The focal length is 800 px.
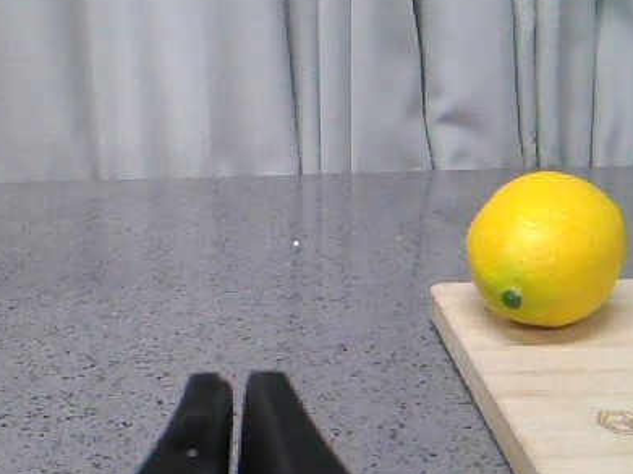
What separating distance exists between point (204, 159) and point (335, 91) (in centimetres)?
13.9

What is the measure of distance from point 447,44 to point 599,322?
16.08 inches

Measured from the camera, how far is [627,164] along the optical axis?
777 millimetres

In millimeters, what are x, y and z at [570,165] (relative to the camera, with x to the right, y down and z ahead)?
(236, -68, 776)

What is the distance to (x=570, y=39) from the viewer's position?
741 mm

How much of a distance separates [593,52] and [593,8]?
0.040m

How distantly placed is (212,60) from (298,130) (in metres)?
0.105

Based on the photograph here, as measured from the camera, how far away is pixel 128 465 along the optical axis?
1.022 feet

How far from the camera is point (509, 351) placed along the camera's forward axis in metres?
0.363

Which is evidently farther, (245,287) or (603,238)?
(245,287)

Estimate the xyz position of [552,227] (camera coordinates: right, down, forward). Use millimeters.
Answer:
(102, -5, 360)

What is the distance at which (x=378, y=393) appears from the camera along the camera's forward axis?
0.364 meters

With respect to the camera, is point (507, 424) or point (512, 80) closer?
point (507, 424)

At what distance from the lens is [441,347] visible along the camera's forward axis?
16.16 inches

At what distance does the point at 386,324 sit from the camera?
1.429ft

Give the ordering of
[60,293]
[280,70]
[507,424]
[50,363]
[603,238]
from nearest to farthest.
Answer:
[507,424], [603,238], [50,363], [60,293], [280,70]

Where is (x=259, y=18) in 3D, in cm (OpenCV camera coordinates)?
(-5.1, -19.8, 71.4)

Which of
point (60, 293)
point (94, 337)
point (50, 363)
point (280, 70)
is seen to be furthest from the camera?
point (280, 70)

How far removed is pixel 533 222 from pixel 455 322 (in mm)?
63

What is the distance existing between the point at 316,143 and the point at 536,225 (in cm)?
41.9

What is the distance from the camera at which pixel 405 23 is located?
2.406ft

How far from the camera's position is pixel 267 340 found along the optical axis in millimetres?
416

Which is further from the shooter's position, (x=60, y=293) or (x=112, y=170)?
(x=112, y=170)
